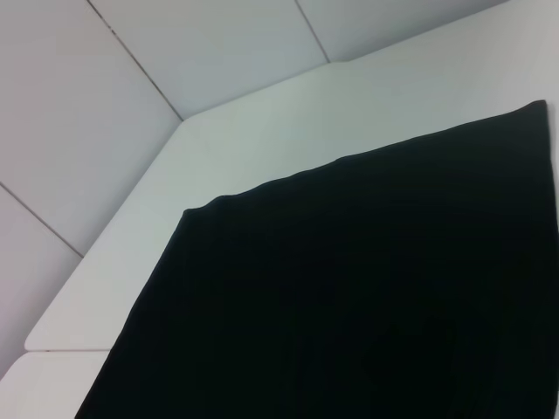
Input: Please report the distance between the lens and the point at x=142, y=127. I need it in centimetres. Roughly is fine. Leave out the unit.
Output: 110
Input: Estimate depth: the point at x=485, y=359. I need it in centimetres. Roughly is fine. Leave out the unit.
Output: 38
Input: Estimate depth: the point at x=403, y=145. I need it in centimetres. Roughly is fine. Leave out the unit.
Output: 63
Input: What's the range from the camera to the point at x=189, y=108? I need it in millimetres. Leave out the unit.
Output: 1151
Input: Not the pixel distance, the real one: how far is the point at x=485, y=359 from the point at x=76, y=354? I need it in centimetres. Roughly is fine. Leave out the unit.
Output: 54
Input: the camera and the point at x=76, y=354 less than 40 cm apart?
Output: no
